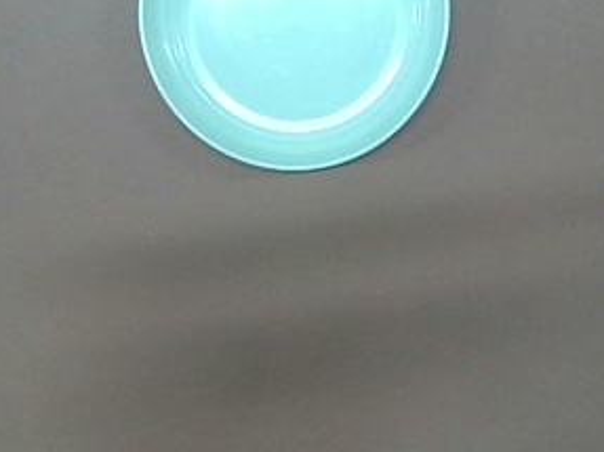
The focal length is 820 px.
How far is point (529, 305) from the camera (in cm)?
57.7
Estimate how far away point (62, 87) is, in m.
0.550
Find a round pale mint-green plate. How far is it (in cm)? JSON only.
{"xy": [295, 5], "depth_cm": 53.4}
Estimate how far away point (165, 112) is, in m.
0.553
